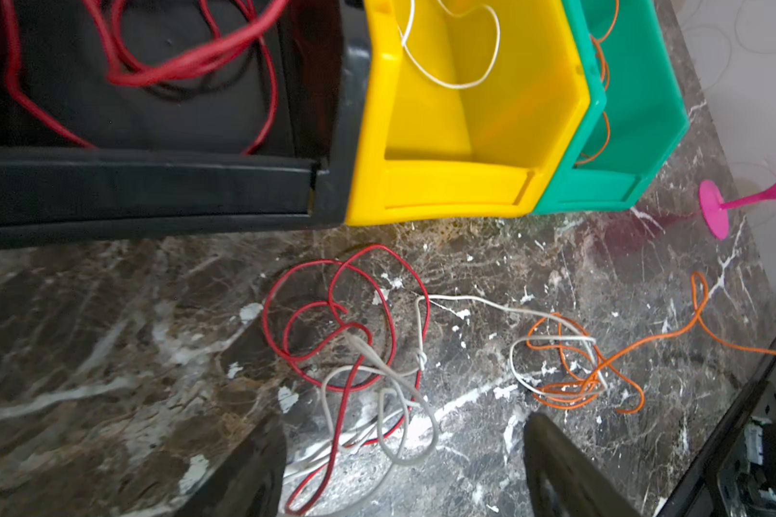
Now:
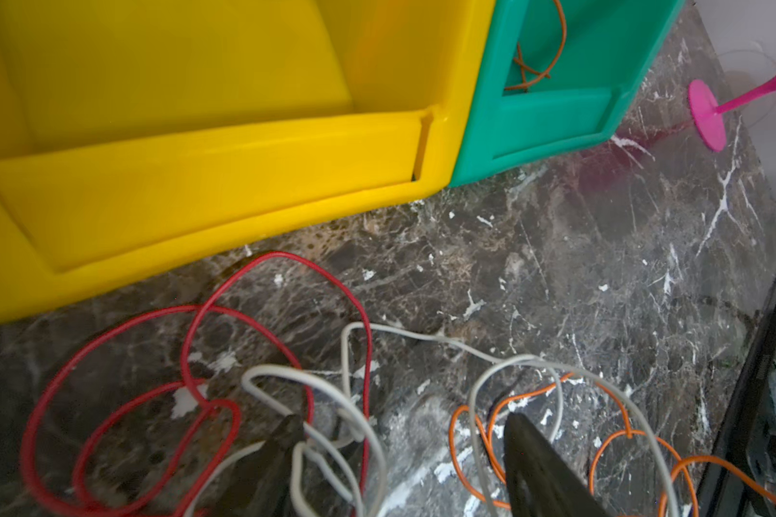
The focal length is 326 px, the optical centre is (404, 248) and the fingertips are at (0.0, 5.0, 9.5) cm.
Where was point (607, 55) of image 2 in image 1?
[634, 154]
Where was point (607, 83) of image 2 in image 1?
[632, 171]
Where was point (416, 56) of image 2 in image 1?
[528, 140]
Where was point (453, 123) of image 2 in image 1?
[544, 178]
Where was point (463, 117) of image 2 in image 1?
[550, 176]
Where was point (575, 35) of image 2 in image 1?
[615, 139]
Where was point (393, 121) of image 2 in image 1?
[513, 171]
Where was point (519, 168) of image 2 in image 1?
[565, 215]
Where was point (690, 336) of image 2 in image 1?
[680, 374]
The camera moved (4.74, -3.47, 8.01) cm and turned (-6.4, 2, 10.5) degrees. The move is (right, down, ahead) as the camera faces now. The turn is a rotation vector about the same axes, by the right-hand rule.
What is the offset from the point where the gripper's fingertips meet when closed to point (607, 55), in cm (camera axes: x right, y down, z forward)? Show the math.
Match in image 1: (634, 154)
Lens distortion: small, but non-square pixels can throw off triangulation
Depth by eye ≈ 16.0 cm
Right of the camera ≈ 10.0 cm
Down from the camera ≈ -8.9 cm
Offset = (right, down, depth) − fingertips = (10.0, -8.9, 16.0) − (0.0, 5.0, 9.5) = (10.0, -13.9, 6.5) cm
Between the fingers? no
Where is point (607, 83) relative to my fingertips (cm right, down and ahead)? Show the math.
Match in image 1: (632, 171)
Lens distortion: small, but non-square pixels can throw off triangulation
Depth by eye ≈ 16.4 cm
Right of the camera ≈ 10.2 cm
Down from the camera ≈ -7.8 cm
Offset = (right, down, depth) − fingertips = (10.2, -7.8, 16.4) − (0.0, 5.0, 9.5) = (10.2, -12.8, 6.9) cm
Between the fingers? no
